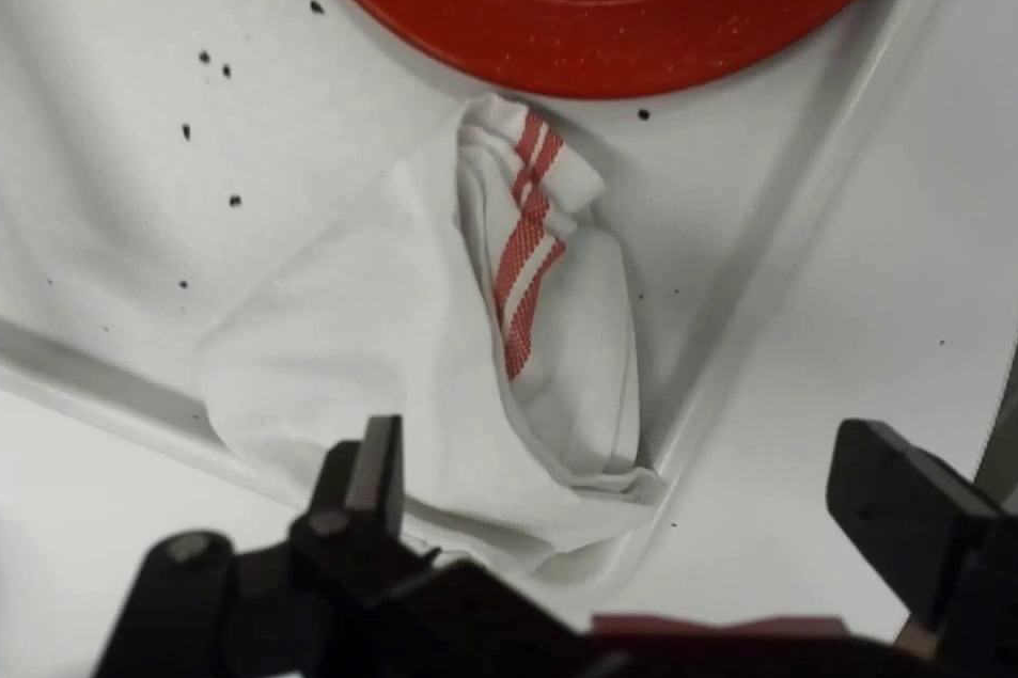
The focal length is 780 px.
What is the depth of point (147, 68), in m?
0.298
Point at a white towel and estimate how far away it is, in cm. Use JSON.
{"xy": [444, 318], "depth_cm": 27.7}
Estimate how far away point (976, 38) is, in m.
0.286
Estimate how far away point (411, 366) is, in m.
0.289
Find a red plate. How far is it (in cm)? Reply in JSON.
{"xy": [591, 35], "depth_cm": 28.0}
